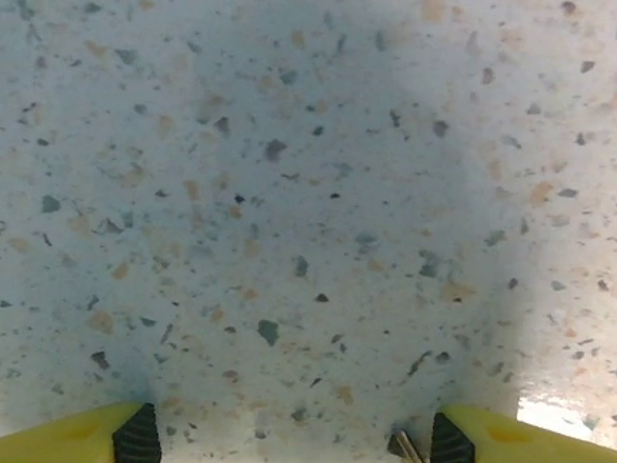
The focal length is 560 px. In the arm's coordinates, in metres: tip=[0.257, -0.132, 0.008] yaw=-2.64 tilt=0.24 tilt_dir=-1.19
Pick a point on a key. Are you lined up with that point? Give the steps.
Key: pixel (412, 456)
Spot straight below the gripper: (288, 431)
Gap right in the picture ≈ 0.020 m
Gap up in the picture ≈ -0.005 m
Picture right, in the arm's axes = (cos(yaw), sin(yaw)) = (cos(-2.64), sin(-2.64)) = (-0.877, -0.481)
Picture up, in the arm's axes = (-sin(yaw), cos(yaw)) = (0.481, -0.877)
Move = gap right · picture right + gap up · picture up = 0.020 · (-0.877, -0.481) + (-0.005) · (0.481, -0.877) = (-0.020, -0.005) m
Goal = tip + move = (0.257, -0.132) + (-0.020, -0.005) = (0.237, -0.137) m
Length of the move = √((-0.020)² + (-0.005)²) = 0.021 m
Lined up (within 0.02 m)? 0.021 ≥ 0.02, so no
